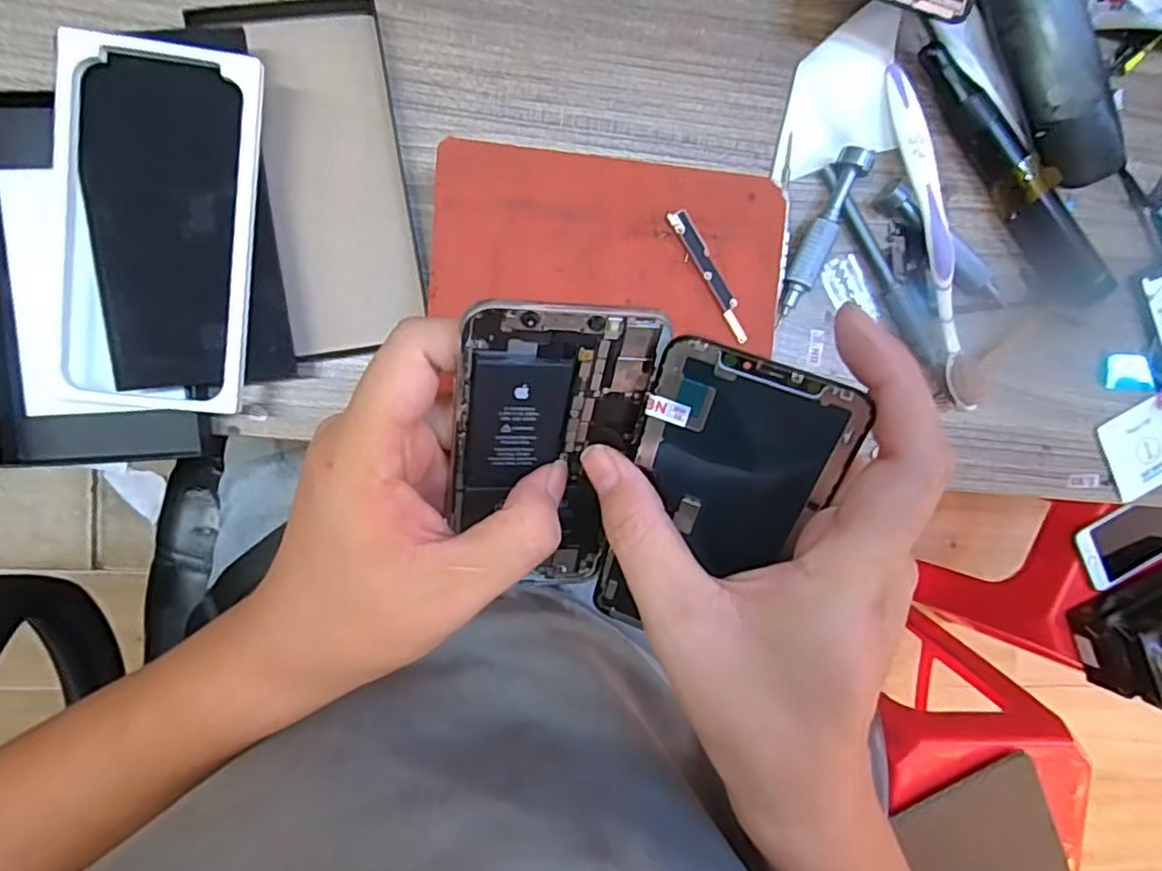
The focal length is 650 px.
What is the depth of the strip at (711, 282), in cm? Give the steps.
Edges: (672, 211), (747, 340)
True size across the view ≈ 6.9 cm
Size in pixels = √((747 − 672)² + (340 − 211)²) = 149 px
Depth = focal length × true size ÷ size in pixels = 650 × 6.9 ÷ 149 = 30.1 cm
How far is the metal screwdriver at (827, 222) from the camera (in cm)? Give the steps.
Edges: (863, 147), (781, 318)
True size across the view ≈ 9.9 cm
Size in pixels = √((863 − 781)² + (318 − 147)²) = 190 px
Depth = focal length × true size ÷ size in pixels = 650 × 9.9 ÷ 190 = 33.9 cm
